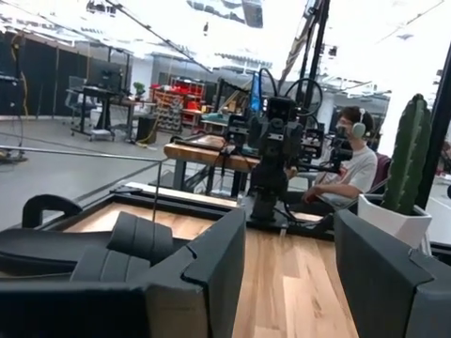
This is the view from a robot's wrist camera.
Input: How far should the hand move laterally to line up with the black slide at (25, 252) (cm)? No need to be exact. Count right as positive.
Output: -28
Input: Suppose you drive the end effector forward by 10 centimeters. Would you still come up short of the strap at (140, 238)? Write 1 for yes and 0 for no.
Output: 1
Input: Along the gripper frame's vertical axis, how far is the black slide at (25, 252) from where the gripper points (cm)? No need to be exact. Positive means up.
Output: -14
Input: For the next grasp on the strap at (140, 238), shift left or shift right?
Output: left
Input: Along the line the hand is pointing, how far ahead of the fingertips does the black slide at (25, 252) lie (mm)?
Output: 189
